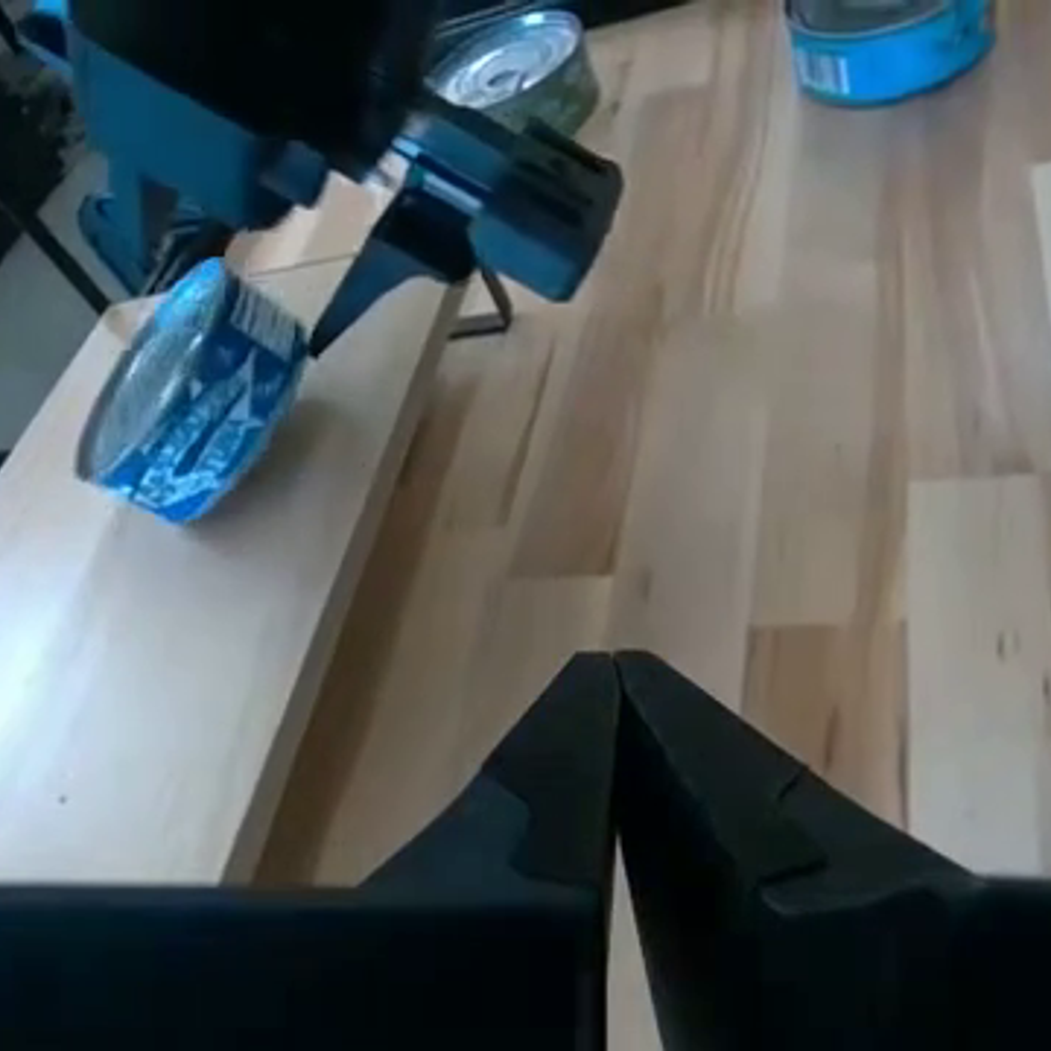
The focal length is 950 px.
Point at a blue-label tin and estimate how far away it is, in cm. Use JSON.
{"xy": [883, 48], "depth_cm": 37.8}
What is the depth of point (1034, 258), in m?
0.317
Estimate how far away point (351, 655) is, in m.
0.325
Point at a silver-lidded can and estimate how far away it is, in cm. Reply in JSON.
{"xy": [512, 71], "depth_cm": 47.2}
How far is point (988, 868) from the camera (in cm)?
21.5
